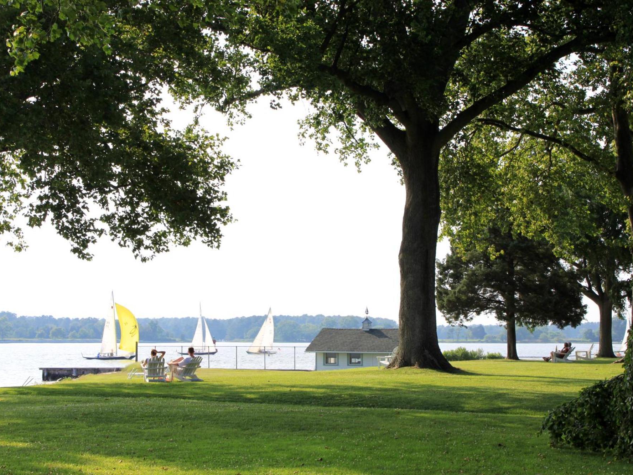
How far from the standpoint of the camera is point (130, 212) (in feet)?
75.0

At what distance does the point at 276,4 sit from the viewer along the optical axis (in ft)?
39.5

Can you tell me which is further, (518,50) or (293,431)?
(518,50)

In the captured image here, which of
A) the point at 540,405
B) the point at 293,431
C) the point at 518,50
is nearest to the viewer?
the point at 293,431

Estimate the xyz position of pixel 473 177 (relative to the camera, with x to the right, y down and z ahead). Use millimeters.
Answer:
(6903, -2610, 30678)

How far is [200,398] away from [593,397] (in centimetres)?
973

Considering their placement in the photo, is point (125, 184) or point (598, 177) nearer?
point (125, 184)

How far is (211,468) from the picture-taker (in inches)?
332

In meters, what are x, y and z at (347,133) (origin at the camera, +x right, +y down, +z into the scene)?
(1.35, -4.52, 30.38)

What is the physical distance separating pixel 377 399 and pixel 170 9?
10016 mm

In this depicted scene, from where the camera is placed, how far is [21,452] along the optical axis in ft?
30.8

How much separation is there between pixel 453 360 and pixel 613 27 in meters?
29.0

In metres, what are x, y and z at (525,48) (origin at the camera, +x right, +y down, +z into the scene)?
(8.03, -7.25, 26.95)

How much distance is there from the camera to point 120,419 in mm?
12440

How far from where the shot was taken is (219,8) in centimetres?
1049

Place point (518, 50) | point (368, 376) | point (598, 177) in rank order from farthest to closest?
point (598, 177) → point (518, 50) → point (368, 376)

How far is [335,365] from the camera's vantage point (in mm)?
63554

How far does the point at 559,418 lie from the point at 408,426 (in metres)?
2.62

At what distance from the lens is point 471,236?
3427 centimetres

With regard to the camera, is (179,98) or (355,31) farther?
(179,98)

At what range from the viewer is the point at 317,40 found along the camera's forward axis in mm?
20256

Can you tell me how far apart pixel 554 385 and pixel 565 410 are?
9554 millimetres

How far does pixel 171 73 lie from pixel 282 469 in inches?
621
